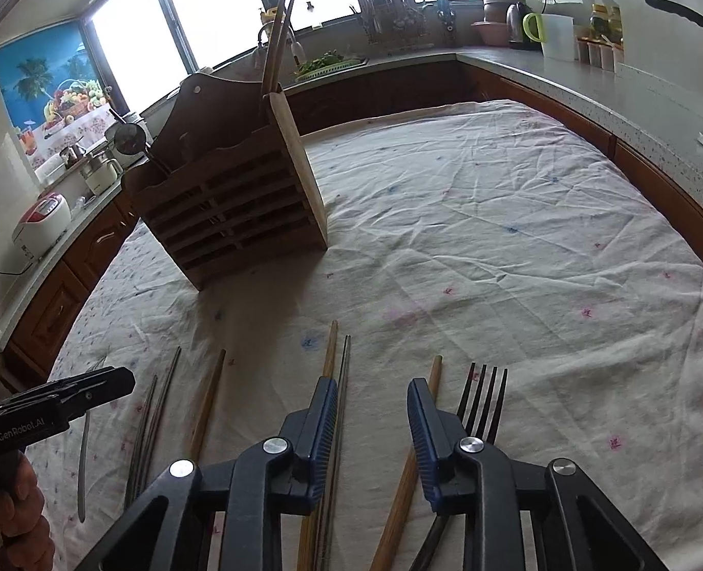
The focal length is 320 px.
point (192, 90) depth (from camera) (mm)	217
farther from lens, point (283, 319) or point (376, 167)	point (376, 167)
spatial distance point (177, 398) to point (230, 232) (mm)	141
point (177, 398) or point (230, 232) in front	point (177, 398)
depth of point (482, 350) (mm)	162
